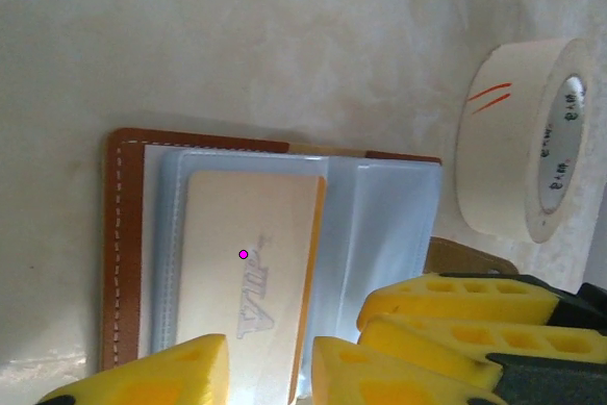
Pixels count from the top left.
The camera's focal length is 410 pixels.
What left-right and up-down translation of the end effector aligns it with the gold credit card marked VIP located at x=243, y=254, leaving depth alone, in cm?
left by 0.8 cm; up by 0.6 cm
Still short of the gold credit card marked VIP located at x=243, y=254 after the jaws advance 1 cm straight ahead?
yes
